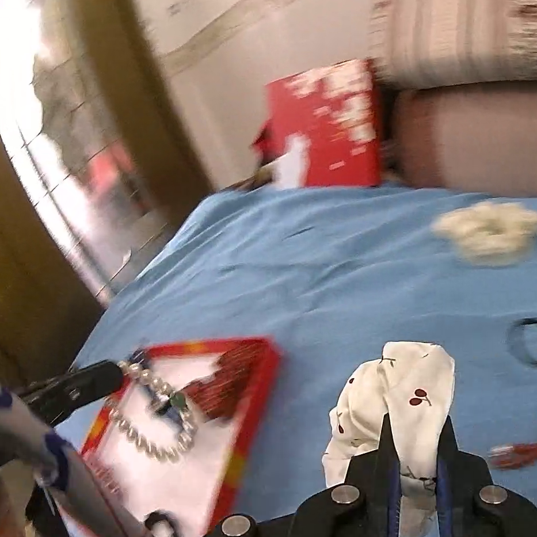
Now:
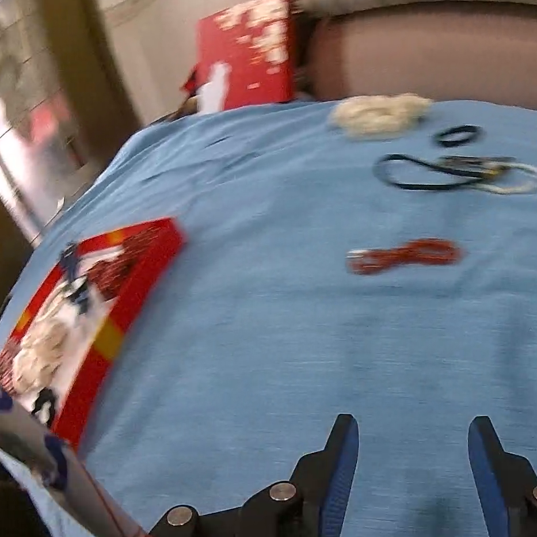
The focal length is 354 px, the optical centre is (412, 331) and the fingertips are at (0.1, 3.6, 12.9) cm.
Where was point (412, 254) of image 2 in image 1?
out of view
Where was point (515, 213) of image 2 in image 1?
out of view
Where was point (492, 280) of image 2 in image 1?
out of view
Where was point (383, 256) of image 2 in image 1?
[528, 452]
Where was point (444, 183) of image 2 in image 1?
out of view
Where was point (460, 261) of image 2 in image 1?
out of view
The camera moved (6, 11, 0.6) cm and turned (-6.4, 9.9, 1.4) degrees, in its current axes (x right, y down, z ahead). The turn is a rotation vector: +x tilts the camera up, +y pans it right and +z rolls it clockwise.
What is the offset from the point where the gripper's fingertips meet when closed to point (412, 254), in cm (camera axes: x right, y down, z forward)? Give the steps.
Same point in image 1: out of view, so can't triangulate
Depth ~ 24.4 cm
Right of the camera = (x - centre x) * depth / focal length = (412 - 412) * 24.4 / 354 = 0.0 cm
Down from the camera = (y - centre y) * depth / focal length = (254 - 331) * 24.4 / 354 = -5.3 cm
From the fingertips = (right, down, depth) - fingertips = (0.0, -5.3, 24.4) - (0.1, 3.6, 12.9) = (-0.1, -8.9, 11.5) cm
Is that point where the fingertips would close? no
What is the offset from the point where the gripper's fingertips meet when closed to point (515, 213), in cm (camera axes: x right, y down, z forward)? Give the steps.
Same point in image 1: out of view, so can't triangulate
Depth ~ 26.7 cm
Right of the camera ~ 8.4 cm
Down from the camera ~ -9.5 cm
From the fingertips = (right, down, depth) - fingertips = (8.4, -9.5, 26.7) - (0.1, 3.6, 12.9) = (8.3, -13.1, 13.8) cm
Is that point where the fingertips would close? no
